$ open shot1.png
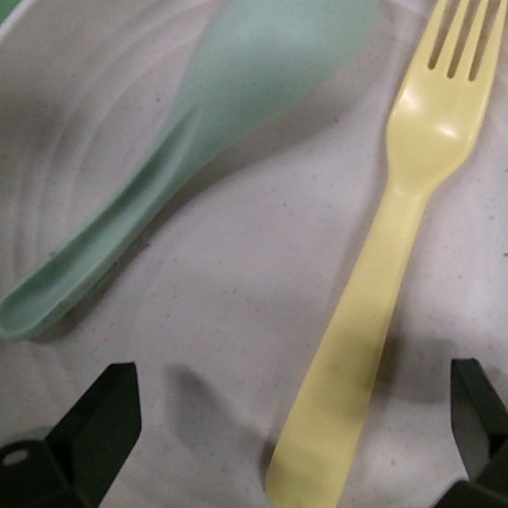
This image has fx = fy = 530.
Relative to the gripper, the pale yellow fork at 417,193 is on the right.
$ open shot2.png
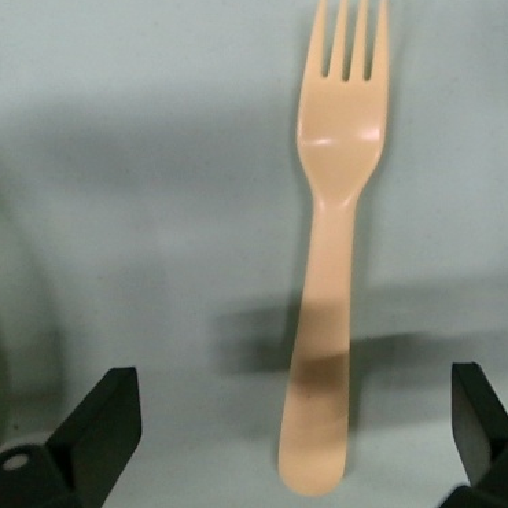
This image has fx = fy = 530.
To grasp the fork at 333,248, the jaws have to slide right.
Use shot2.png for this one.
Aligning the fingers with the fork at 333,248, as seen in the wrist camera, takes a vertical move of 4 cm up.
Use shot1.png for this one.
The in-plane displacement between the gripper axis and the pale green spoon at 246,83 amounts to 1 cm to the left and 9 cm up.
